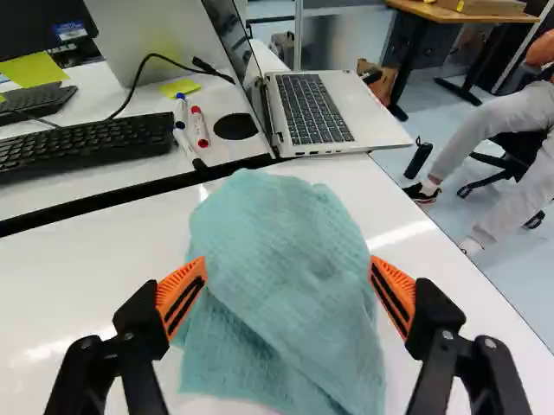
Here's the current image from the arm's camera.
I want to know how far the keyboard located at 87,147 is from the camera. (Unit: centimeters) Maybe 31.2 cm.
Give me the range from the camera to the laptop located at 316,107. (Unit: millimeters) 398 mm or so.
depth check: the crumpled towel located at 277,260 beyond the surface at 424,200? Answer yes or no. no
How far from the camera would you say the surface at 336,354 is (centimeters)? Roughly 14.7 cm from the viewpoint.
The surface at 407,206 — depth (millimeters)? That's 277 mm.
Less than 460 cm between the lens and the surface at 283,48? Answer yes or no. yes
